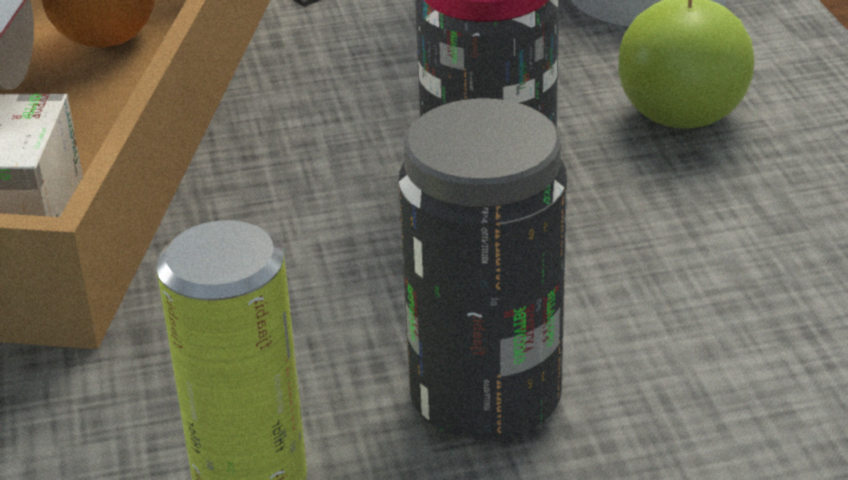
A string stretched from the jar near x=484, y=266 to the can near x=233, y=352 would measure 0.115 m.
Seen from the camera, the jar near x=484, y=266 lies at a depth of 0.684 m.
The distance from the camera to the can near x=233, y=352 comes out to 0.654 m.
